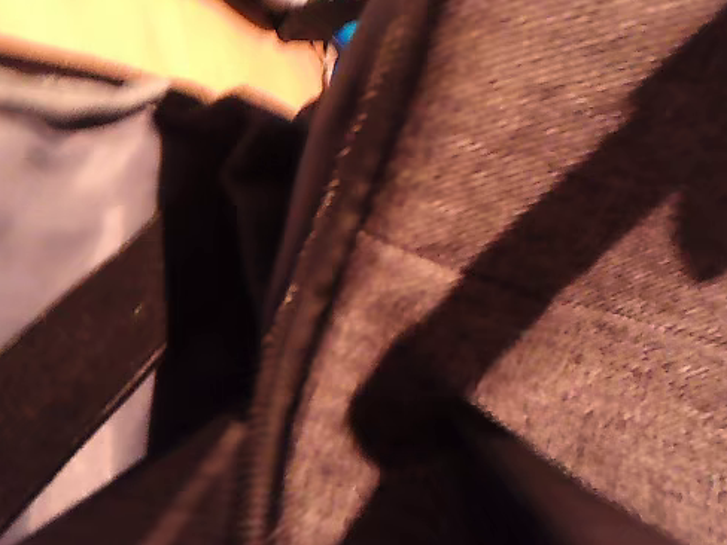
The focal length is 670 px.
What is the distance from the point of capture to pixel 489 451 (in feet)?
0.36

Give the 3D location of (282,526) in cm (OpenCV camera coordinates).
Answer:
(-1.4, 4.3, 11.3)

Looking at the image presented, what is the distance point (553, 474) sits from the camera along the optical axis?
100 millimetres

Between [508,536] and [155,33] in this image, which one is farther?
[155,33]

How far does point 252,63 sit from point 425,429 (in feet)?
1.28

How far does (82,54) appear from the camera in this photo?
31.4 centimetres

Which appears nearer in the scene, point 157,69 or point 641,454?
point 641,454

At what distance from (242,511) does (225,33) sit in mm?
387

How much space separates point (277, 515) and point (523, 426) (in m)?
0.04

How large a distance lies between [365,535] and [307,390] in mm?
27

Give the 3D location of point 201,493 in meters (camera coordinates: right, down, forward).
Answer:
(-0.024, 0.032, 0.097)

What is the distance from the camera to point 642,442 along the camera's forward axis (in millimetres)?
116

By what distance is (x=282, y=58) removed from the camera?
501mm

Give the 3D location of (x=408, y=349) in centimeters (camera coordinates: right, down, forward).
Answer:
(0.8, 1.4, 12.0)

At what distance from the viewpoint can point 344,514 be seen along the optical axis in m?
0.12

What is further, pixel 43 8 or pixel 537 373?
pixel 43 8

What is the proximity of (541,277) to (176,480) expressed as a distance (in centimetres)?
6.8

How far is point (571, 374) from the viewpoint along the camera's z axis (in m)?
0.12

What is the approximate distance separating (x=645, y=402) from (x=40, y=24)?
0.959 feet

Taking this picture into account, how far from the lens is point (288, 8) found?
0.49 m

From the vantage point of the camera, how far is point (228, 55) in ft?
1.42
